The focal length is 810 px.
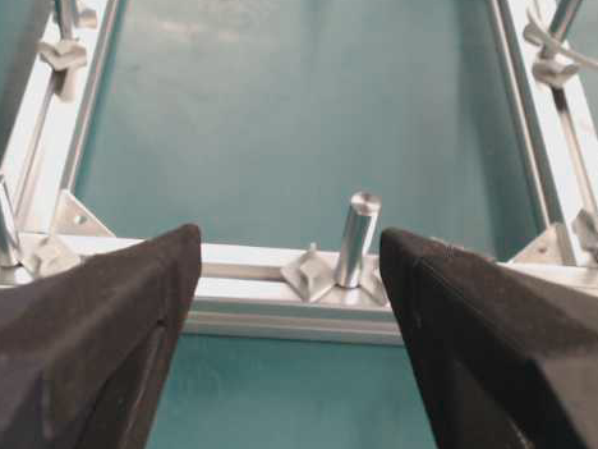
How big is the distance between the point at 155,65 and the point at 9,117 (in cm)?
9.0

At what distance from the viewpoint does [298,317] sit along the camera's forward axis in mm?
357

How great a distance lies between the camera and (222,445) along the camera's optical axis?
1.087 feet

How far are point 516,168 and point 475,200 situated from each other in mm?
37

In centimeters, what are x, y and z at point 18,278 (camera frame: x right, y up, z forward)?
(-11.8, -2.3, 33.9)

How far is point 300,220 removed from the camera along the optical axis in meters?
0.413

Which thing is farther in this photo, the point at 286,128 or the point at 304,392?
the point at 286,128

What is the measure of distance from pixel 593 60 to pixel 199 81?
241 millimetres

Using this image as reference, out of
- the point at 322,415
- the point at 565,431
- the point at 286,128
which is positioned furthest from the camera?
the point at 286,128

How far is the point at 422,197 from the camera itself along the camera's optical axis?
1.413ft

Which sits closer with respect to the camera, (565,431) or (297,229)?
(565,431)

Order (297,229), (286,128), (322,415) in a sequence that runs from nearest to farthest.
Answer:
(322,415)
(297,229)
(286,128)

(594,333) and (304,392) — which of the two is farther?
(304,392)

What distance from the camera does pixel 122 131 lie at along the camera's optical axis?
439 mm

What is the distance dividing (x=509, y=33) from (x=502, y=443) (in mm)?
433

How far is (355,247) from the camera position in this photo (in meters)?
0.332

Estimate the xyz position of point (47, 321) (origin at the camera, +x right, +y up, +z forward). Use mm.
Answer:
(-28, -11, 90)

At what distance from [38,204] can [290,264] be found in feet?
0.396

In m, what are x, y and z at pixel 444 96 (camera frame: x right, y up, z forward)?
(0.086, 0.076, 0.485)

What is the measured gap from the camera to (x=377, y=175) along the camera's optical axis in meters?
0.438

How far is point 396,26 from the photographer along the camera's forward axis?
52.4cm

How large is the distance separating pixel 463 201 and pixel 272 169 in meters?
0.102

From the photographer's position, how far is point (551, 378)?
7.9 centimetres
